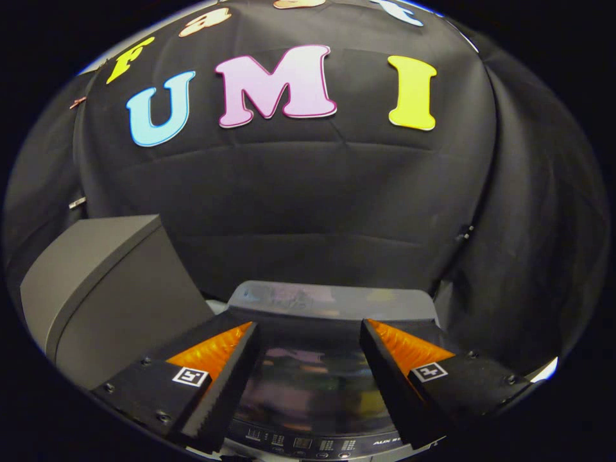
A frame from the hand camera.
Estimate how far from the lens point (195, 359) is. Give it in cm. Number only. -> 7.8
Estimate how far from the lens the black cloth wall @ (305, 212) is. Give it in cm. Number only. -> 69.8
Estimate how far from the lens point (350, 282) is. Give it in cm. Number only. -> 87.2
